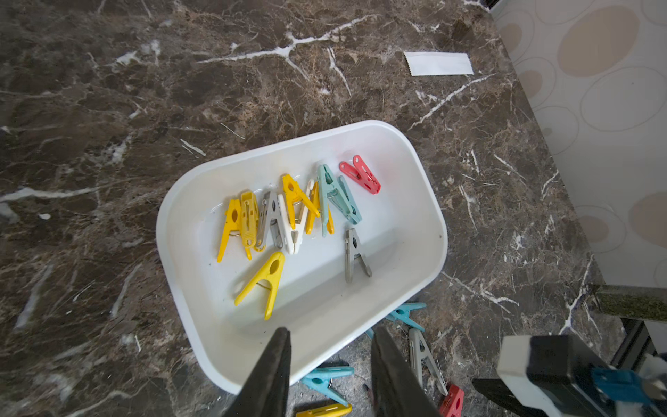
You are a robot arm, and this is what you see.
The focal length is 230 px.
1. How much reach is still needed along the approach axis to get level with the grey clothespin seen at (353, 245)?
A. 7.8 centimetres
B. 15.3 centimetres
B
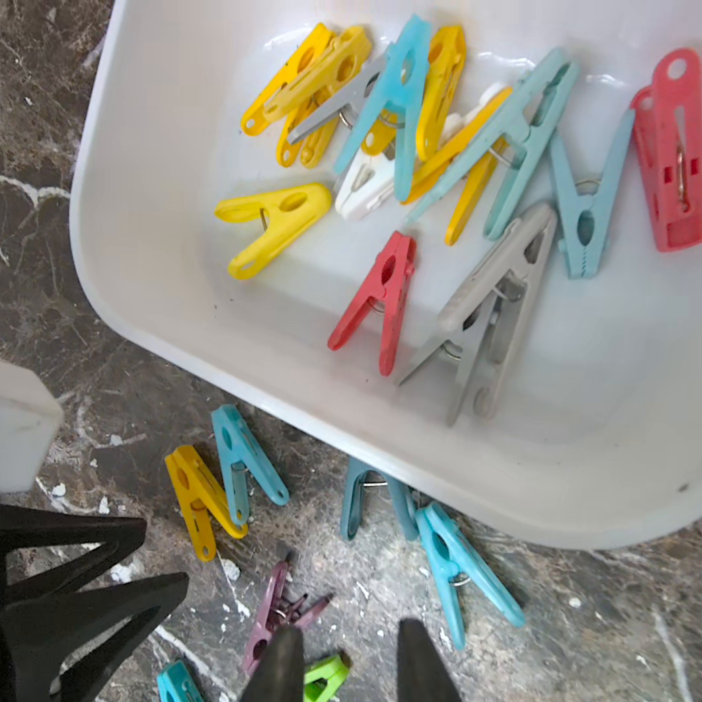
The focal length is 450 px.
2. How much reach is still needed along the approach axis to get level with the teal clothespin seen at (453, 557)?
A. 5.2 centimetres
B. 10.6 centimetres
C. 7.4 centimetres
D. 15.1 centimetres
C
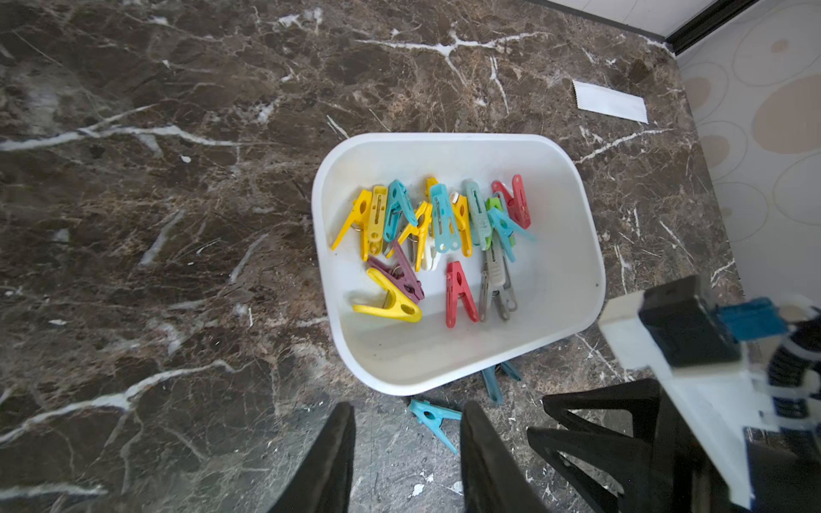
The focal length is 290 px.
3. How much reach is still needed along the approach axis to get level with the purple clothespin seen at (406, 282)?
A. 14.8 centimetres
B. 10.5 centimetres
A
